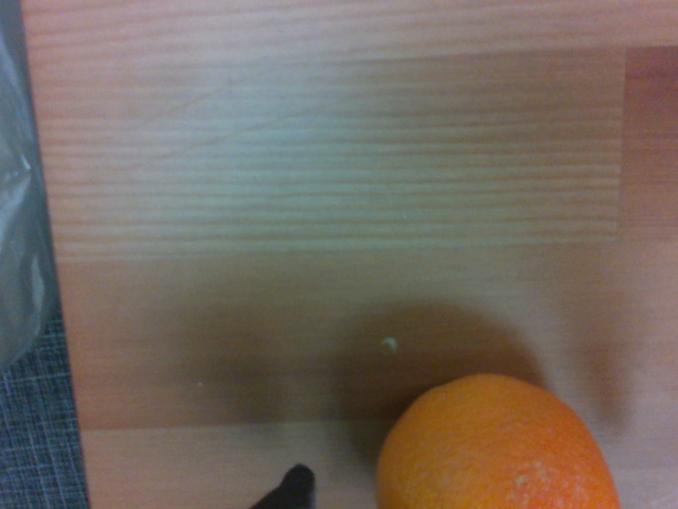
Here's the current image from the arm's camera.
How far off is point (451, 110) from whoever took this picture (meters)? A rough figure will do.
0.14
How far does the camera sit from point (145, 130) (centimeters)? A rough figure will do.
14
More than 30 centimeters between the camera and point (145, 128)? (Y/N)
N
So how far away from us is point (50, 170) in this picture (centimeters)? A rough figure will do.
14
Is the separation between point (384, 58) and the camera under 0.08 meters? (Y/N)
N
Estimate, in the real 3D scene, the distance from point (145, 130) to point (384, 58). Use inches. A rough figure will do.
2
